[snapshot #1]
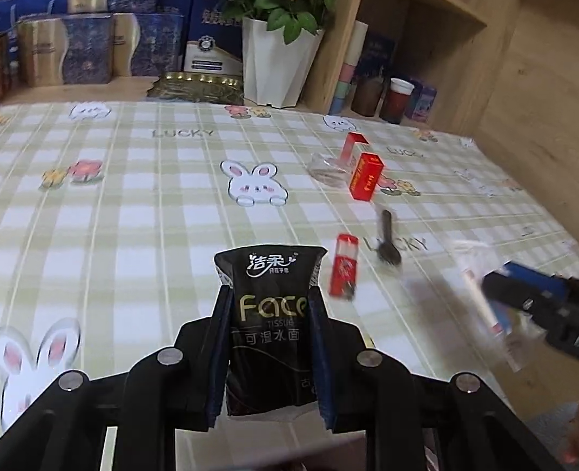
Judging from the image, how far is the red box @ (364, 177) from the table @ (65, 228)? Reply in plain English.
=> 34.2 centimetres
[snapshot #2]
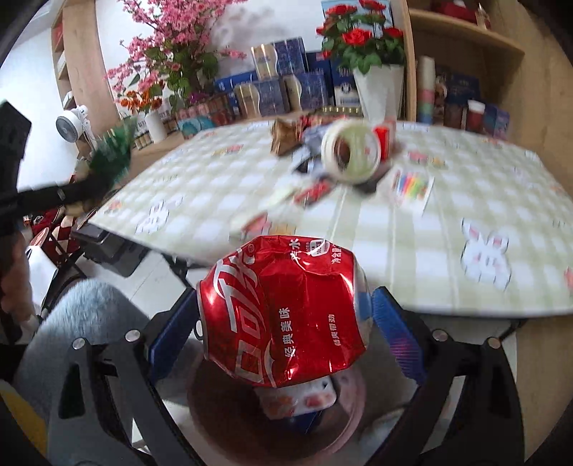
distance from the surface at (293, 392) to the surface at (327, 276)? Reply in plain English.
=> I get 43.3 centimetres.
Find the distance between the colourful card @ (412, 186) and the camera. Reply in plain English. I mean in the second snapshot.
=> 27.0 centimetres, roughly.
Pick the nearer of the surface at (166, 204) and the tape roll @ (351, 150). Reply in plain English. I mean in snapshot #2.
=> The tape roll @ (351, 150) is closest.
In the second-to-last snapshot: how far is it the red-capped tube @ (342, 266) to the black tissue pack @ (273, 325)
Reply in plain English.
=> About 20.4 centimetres.
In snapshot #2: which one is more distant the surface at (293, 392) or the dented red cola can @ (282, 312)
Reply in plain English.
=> The surface at (293, 392) is further away.
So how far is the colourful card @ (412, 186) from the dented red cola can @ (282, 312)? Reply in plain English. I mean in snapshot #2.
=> Just about 26.1 centimetres.
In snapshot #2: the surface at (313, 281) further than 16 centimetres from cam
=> No.
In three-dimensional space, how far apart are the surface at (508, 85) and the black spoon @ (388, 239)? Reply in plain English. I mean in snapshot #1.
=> Straight line: 75.9 centimetres.
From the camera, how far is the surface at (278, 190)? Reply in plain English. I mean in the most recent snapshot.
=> Roughly 31.6 centimetres from the viewpoint.
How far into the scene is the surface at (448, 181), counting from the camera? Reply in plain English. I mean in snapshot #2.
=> That's 27.1 centimetres.
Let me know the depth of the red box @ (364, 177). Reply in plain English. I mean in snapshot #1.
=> It's roughly 40.2 centimetres from the lens.
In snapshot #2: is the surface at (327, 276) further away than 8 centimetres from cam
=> Yes.
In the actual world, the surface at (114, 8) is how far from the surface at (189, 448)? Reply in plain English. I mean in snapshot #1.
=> Straight line: 80.9 centimetres.
